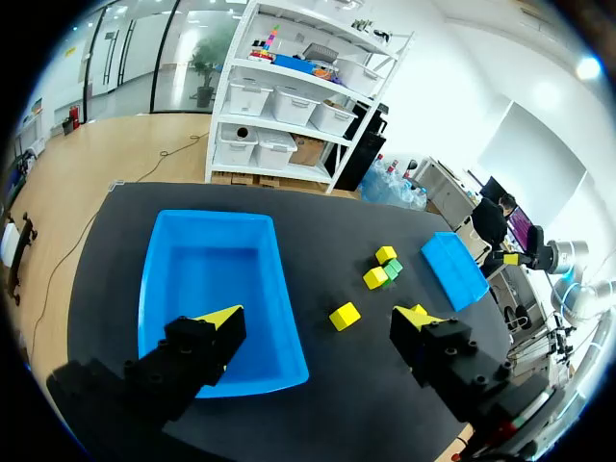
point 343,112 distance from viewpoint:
129.9 cm
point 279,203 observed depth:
42.7 cm
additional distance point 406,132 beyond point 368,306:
181.0 cm
